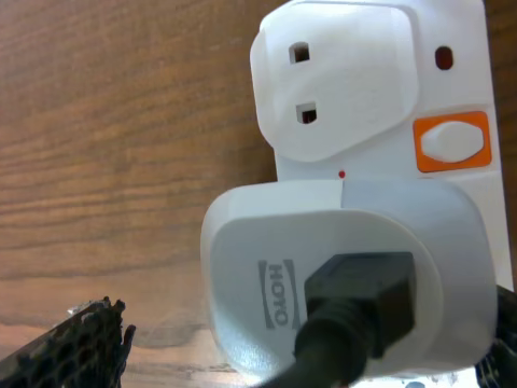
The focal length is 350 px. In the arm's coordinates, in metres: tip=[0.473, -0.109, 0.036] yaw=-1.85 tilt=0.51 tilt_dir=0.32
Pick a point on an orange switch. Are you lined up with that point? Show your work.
Orange switch: at (451, 142)
Going straight down, the gripper lands at: (274, 320)
Gap right in the image ≈ 0.046 m
Gap up in the image ≈ 0.049 m
Image right, in the arm's axes = (cos(yaw), sin(yaw)) = (cos(-1.85), sin(-1.85)) = (-0.276, -0.961)
Image up, in the arm's axes = (-sin(yaw), cos(yaw)) = (0.961, -0.276)
Move = gap right * image right + gap up * image up = 0.046 * (-0.276, -0.961) + 0.049 * (0.961, -0.276) = (0.034, -0.058) m
Target = tip + move = (0.473, -0.109) + (0.034, -0.058) = (0.507, -0.167) m
Length of the move = sqrt(0.034^2 + (-0.058)^2) = 0.067 m
Lined up (within 0.02 m)? 0.067 >= 0.02, so no
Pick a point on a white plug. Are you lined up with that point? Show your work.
White plug: at (257, 249)
Going straight down, the gripper lands at: (274, 320)
Gap right in the image ≈ 0.000 m
Gap up in the image ≈ 0.022 m
Image right, in the arm's axes = (cos(yaw), sin(yaw)) = (cos(-1.85), sin(-1.85)) = (-0.276, -0.961)
Image up, in the arm's axes = (-sin(yaw), cos(yaw)) = (0.961, -0.276)
Move = gap right * image right + gap up * image up = 0.000 * (-0.276, -0.961) + 0.022 * (0.961, -0.276) = (0.021, -0.006) m
Target = tip + move = (0.473, -0.109) + (0.021, -0.006) = (0.494, -0.115) m
Length of the move = sqrt(0.021^2 + (-0.006)^2) = 0.022 m
Lined up (within 0.02 m)? 0.022 >= 0.02, so no
